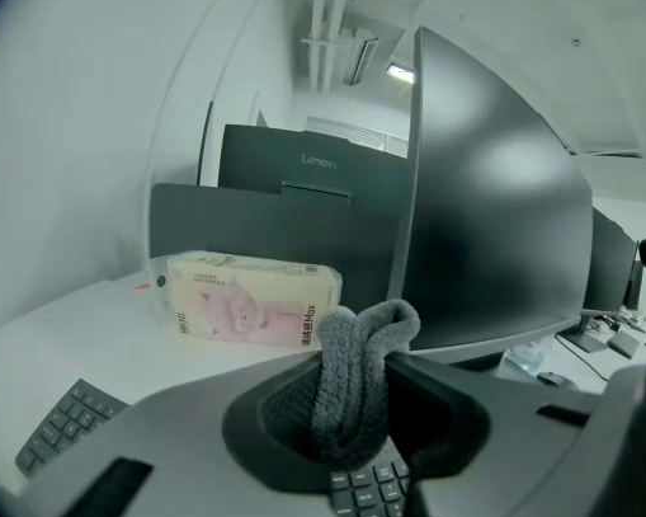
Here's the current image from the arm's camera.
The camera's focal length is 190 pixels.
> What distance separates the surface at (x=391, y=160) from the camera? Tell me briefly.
It's about 49.1 cm away.
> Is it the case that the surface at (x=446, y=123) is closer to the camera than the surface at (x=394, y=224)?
yes
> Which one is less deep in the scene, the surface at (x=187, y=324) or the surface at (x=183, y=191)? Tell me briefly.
The surface at (x=187, y=324), I think.
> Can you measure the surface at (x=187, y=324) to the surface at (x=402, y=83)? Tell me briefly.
Best guess: 357.5 cm.
